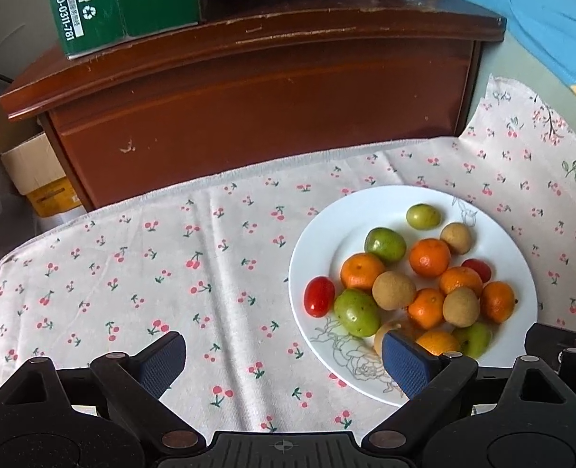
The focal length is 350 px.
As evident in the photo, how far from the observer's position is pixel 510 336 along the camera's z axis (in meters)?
0.22

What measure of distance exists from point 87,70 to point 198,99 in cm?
10.2

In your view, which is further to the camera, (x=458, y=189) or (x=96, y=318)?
(x=458, y=189)

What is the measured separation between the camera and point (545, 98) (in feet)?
0.87

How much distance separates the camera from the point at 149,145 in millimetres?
303

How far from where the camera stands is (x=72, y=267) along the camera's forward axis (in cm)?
29.7

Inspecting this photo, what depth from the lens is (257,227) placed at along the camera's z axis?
31.7cm

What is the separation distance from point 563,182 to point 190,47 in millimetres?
358

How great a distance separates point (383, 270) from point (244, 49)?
20.1cm

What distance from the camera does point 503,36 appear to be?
0.965 feet

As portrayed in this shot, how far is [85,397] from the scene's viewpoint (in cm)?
7.4

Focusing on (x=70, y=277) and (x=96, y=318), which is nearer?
(x=96, y=318)

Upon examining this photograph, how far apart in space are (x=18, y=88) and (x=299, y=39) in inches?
9.26

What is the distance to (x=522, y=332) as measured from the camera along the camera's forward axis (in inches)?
8.64

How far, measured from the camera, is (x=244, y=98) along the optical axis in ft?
0.98

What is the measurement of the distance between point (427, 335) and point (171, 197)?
269 mm

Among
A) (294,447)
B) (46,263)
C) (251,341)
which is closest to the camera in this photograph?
(294,447)

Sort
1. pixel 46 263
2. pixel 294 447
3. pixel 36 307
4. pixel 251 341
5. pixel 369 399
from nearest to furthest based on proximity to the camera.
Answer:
pixel 294 447 < pixel 369 399 < pixel 251 341 < pixel 36 307 < pixel 46 263

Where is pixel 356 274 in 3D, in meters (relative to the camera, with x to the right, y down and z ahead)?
(0.048, 0.028, 0.248)

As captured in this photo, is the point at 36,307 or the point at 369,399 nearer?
the point at 369,399

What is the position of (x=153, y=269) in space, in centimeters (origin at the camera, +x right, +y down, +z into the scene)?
(-11.7, 3.1, 29.3)

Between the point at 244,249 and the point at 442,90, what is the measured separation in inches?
11.05

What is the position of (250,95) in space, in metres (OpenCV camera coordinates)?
(-0.033, -0.124, 0.299)
